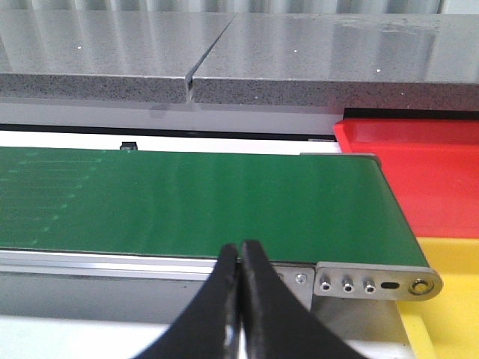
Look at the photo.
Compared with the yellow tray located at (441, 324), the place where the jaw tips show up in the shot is higher.
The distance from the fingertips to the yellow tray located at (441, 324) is 0.241 m.
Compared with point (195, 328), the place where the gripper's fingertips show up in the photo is higher.
